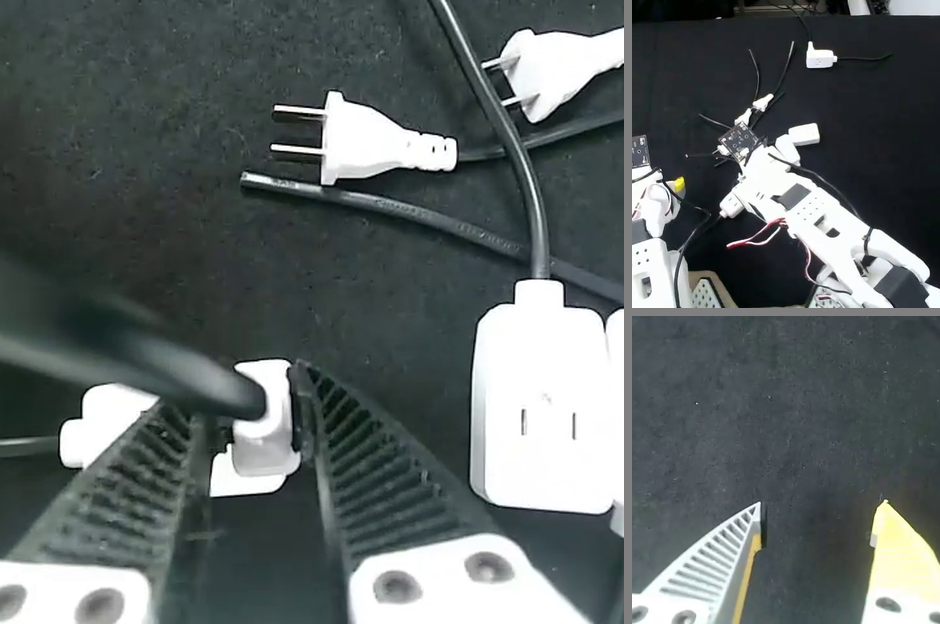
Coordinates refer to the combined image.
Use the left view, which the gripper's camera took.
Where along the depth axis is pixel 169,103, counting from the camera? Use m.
Around 0.174 m

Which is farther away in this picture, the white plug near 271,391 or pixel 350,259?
Pixel 350,259

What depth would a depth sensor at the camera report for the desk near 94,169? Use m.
Around 0.171 m

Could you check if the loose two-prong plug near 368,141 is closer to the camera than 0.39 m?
Yes

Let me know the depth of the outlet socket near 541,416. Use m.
Around 0.140 m

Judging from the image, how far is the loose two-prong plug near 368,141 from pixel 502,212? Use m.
Around 0.044 m

